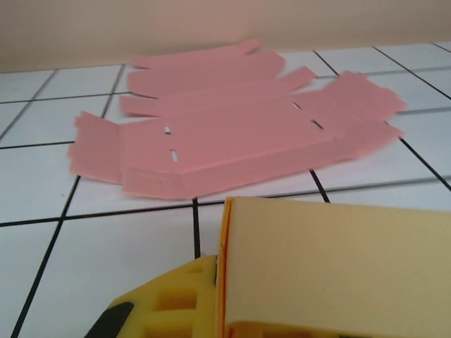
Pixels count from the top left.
the pink cardboard at [212, 55] forward distance from tips along the tool axis: 39 centimeters.
the pink sheet at [157, 84] sideways correction: Left: 9 centimeters.
tool tip to the pink sheet at [157, 84] along axis: 31 centimeters.
the pink cardboard at [212, 55] left/right from fingers: Left: 2 centimeters.
